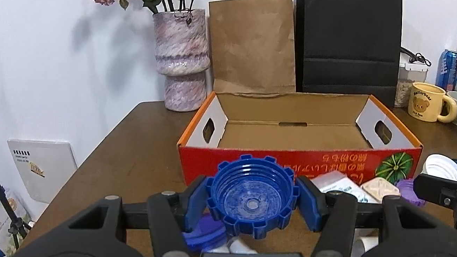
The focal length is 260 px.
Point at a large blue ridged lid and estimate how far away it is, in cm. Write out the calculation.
Pixel: (252, 194)
Edge pixels: (208, 193), (296, 200)
Apparent span = sqrt((296 - 208)^2 + (200 - 193)^2) = 88 px
Actual span ≈ 4.6 cm
Distance = focal length * actual span / apparent span = 260 * 4.6 / 88 = 13.6 cm
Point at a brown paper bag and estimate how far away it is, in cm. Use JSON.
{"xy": [252, 44], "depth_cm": 60.6}
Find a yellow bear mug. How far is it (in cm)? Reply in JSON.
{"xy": [428, 102], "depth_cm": 52.9}
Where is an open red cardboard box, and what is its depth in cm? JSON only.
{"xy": [299, 159], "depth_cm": 31.2}
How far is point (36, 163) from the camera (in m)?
0.798
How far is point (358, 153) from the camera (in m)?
0.304
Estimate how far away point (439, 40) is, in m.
0.659
